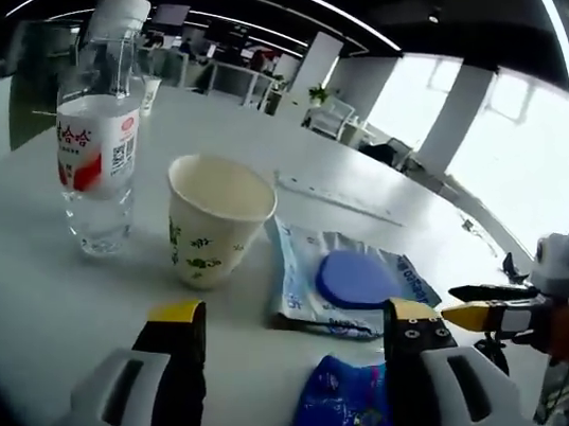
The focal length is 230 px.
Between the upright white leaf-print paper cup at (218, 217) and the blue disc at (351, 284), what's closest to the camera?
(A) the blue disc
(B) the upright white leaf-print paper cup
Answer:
(B) the upright white leaf-print paper cup
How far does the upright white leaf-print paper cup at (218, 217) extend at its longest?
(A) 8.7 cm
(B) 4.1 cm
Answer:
(A) 8.7 cm
